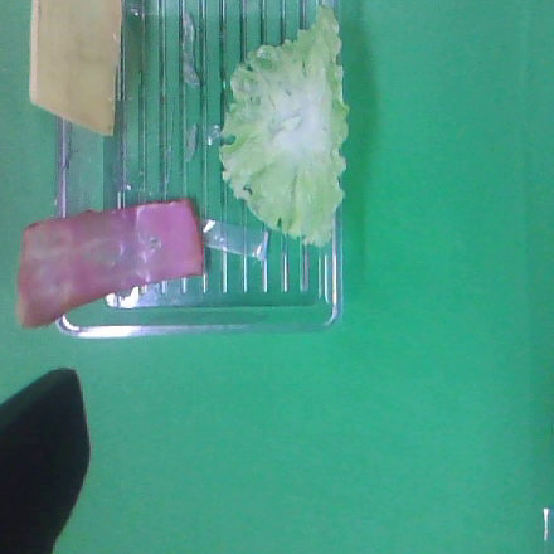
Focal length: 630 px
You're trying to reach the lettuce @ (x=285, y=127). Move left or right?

left

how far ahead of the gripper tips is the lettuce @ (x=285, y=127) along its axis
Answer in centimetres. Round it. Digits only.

24

